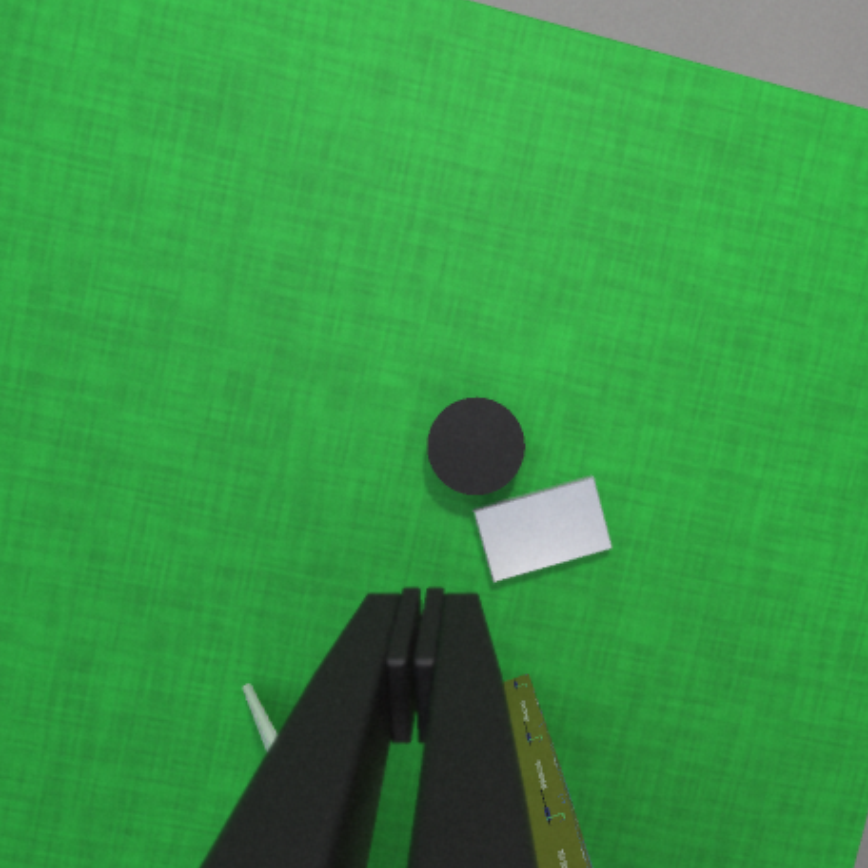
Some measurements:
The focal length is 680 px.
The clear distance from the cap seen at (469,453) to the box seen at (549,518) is 7 mm.
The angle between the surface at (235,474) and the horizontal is 0°.
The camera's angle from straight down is 3°.
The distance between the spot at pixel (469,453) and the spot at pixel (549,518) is 52 mm.
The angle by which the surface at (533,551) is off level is 0°.
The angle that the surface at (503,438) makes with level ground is 0°.
